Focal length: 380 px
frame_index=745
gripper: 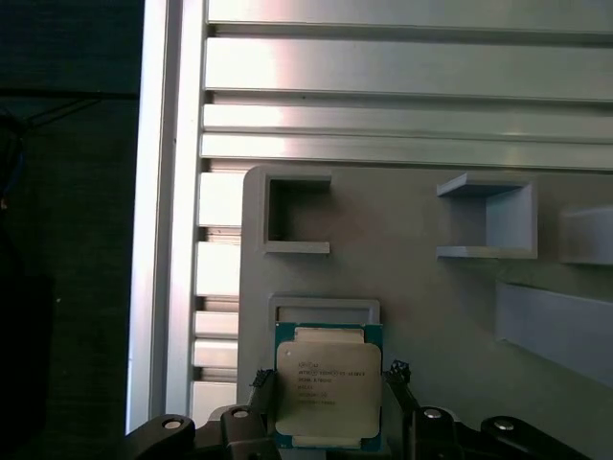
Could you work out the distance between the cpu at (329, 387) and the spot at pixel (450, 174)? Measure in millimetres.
132 millimetres
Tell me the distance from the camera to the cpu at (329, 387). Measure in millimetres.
149 millimetres
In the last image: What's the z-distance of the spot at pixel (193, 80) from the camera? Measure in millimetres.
220 millimetres
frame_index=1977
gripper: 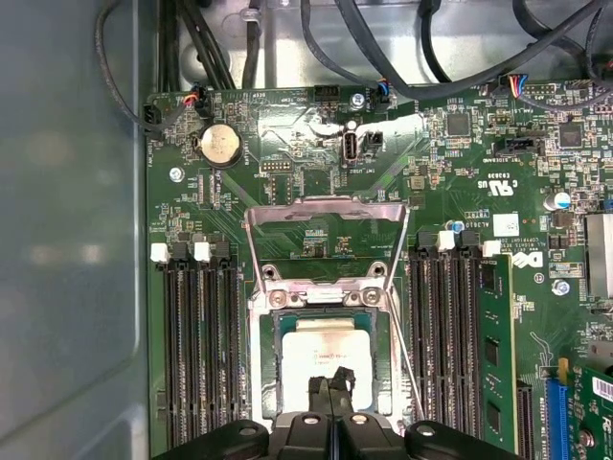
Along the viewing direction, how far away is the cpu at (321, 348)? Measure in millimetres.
184 millimetres
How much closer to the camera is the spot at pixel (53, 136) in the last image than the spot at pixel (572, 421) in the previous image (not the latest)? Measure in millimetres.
75 millimetres
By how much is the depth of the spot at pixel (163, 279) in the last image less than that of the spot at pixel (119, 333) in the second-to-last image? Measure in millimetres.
868 millimetres
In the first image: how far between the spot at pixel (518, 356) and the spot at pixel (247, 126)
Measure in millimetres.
199 millimetres
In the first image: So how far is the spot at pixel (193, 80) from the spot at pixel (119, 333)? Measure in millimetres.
1022 millimetres
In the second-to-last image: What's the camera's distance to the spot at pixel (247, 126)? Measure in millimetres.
221 millimetres
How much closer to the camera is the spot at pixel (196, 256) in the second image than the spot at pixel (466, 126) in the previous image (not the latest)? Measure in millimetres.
40 millimetres
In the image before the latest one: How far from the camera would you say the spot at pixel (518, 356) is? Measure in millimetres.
206 millimetres
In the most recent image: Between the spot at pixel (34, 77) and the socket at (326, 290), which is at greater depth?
the socket at (326, 290)
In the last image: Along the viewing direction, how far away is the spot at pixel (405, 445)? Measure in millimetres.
99 millimetres
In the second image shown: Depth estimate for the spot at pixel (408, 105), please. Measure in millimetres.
197 millimetres
